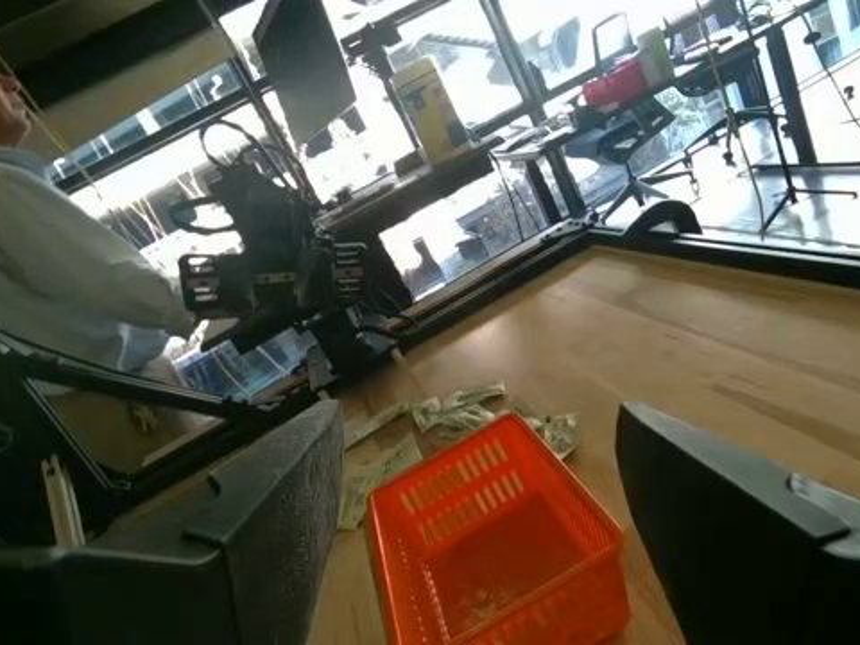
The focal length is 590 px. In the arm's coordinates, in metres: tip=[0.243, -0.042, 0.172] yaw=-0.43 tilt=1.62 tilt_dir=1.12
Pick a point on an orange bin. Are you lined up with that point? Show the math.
Orange bin: at (491, 534)
Where the gripper would land, going straight down: below the image
Gap right in the image ≈ -0.062 m
Gap up in the image ≈ 0.214 m
Image right, in the arm's axes = (cos(yaw), sin(yaw)) = (cos(-0.43), sin(-0.43)) = (0.909, -0.417)
Image up, in the arm's axes = (-sin(yaw), cos(yaw)) = (0.417, 0.909)
Move = gap right × image right + gap up × image up = -0.062 × (0.909, -0.417) + 0.214 × (0.417, 0.909) = (0.033, 0.220) m
Target = tip + move = (0.243, -0.042) + (0.033, 0.220) = (0.276, 0.178) m
Distance to move = √(0.033² + 0.220²) = 0.222 m
Lined up (within 0.02 m)? 0.222 ≥ 0.02, so no
